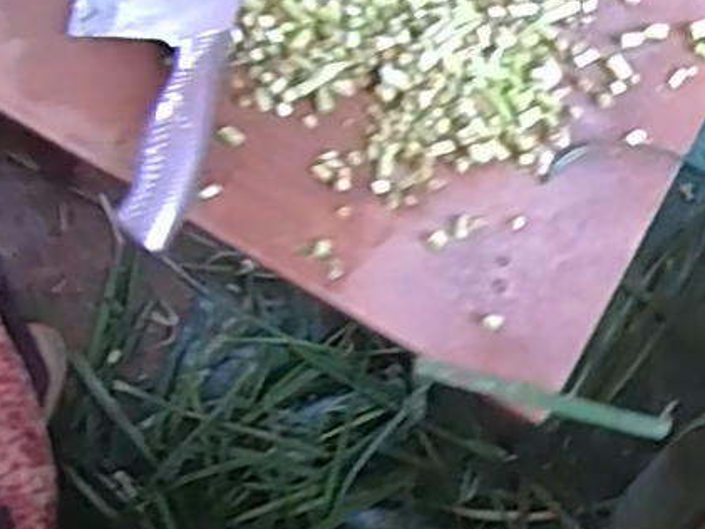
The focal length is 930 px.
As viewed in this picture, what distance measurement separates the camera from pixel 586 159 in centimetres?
44.0

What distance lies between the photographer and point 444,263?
43.3 cm

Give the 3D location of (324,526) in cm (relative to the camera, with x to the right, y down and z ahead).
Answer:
(-1.9, 18.8, 70.8)

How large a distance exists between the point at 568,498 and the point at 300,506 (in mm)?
205

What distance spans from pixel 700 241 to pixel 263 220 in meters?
0.498

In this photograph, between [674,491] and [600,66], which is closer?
[600,66]

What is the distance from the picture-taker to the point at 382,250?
43.8 centimetres

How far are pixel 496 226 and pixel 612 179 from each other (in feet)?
0.198

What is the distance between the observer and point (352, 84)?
1.517 feet

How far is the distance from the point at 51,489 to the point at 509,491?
1.132 feet

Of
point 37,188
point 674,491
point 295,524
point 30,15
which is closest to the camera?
point 30,15

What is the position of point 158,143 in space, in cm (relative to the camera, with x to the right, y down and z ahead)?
(-9.0, -5.7, 43.8)

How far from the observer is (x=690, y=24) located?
45.2 cm

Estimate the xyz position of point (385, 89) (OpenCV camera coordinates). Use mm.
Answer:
(17, -87, 458)

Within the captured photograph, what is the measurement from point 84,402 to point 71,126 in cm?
41.1

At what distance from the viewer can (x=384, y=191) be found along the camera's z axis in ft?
1.457

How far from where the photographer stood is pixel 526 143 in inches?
17.47

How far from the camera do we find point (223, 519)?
0.749 m

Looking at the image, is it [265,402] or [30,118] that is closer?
[30,118]

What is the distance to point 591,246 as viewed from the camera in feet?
1.399

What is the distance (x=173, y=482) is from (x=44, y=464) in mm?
194

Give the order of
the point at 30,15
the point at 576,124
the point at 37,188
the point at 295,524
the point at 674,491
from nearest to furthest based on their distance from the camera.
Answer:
1. the point at 576,124
2. the point at 30,15
3. the point at 674,491
4. the point at 295,524
5. the point at 37,188

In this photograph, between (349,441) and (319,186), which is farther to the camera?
(349,441)
